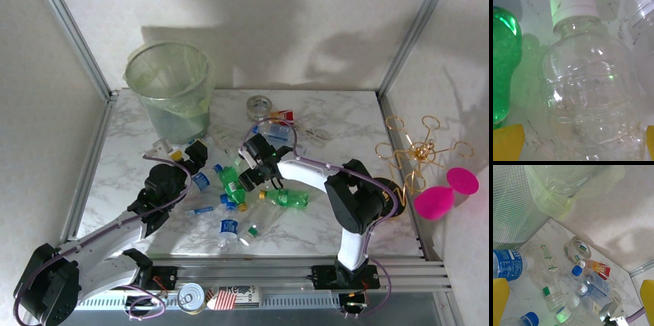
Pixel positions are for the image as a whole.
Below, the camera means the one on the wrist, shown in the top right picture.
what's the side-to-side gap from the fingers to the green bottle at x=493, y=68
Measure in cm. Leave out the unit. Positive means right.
-6.0
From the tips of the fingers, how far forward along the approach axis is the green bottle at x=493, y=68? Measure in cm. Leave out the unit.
1.2
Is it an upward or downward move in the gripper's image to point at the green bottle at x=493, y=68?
up
